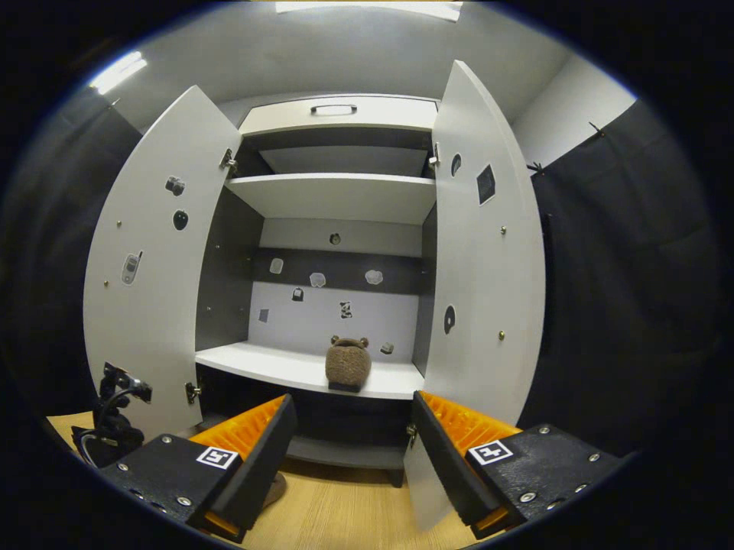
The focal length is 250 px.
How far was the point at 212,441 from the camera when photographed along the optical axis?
0.231 feet

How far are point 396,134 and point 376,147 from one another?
0.246 feet

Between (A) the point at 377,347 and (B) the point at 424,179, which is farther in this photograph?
(A) the point at 377,347

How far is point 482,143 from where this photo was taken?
0.664ft

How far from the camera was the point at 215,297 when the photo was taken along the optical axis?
49.7cm

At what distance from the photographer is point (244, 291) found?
0.637 metres

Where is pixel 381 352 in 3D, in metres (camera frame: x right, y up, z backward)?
(0.045, -0.251, -0.668)

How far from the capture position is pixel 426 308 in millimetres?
584

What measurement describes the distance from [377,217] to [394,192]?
0.180 meters

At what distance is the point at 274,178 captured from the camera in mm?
453

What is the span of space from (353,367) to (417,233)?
484mm

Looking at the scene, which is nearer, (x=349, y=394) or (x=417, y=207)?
(x=349, y=394)

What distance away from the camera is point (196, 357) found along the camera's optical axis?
401 millimetres

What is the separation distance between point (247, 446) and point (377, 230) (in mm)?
692

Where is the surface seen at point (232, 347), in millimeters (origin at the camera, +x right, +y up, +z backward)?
(-347, -214, -538)

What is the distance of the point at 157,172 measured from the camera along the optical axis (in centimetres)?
24.6

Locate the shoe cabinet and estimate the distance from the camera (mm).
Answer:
[333, 198], 555 mm

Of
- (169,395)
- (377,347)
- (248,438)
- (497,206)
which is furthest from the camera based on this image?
(377,347)
